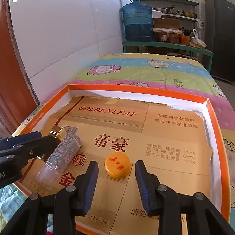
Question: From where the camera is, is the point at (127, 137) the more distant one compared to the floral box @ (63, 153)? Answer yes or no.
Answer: Yes.

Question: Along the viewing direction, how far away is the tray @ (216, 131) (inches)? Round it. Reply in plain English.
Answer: As far as I can tell, the tray @ (216, 131) is 5 inches from the camera.

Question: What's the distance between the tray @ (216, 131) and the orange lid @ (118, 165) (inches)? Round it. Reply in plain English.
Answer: The tray @ (216, 131) and the orange lid @ (118, 165) are 6 inches apart.

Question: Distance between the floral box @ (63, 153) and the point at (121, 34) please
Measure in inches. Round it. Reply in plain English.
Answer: The real-world distance between the floral box @ (63, 153) and the point at (121, 34) is approximately 43 inches.

